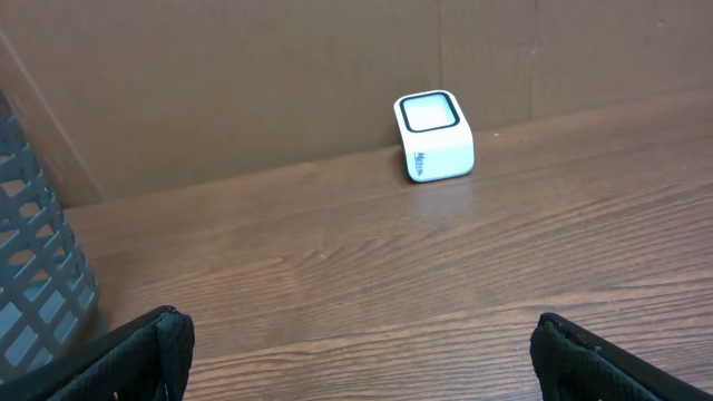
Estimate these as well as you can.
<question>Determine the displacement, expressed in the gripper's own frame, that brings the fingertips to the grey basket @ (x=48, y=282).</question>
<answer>left 24.2 cm / down 10.8 cm / forward 15.2 cm</answer>
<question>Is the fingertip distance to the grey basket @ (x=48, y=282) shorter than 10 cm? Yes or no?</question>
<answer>no</answer>
